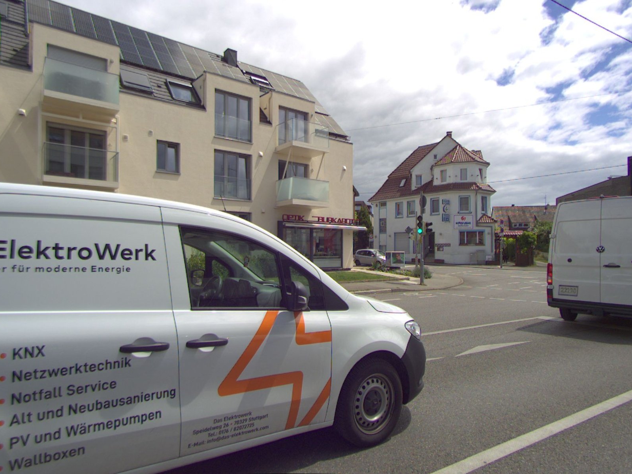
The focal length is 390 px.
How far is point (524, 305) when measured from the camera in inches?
430

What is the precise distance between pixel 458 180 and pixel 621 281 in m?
35.6

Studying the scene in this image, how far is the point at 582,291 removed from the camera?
7.88m

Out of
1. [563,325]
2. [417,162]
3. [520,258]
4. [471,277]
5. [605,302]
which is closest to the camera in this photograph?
[605,302]

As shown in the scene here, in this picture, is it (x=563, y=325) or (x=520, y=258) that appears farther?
(x=520, y=258)

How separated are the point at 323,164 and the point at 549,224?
14911mm

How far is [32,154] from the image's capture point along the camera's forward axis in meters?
13.4

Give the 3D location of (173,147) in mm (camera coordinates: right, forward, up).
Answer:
(-6333, 17025, 3812)

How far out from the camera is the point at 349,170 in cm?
2346

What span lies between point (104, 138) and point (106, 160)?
2.79 ft

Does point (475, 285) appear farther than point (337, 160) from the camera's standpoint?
No

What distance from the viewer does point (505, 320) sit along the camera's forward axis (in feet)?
28.0

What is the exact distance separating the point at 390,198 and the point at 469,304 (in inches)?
1438

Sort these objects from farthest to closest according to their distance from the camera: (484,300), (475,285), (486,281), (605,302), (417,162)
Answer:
(417,162) → (486,281) → (475,285) → (484,300) → (605,302)

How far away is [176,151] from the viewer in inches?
666

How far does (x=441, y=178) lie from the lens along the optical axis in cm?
4242

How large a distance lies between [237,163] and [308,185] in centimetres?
439

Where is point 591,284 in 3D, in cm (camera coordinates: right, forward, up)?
(523, 770, -87)

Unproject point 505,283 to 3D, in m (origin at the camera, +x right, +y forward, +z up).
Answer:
(8.66, 18.39, -2.08)

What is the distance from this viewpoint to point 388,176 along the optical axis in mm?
48968

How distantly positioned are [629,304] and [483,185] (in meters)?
36.2

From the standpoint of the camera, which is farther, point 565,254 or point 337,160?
point 337,160

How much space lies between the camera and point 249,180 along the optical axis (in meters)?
19.1
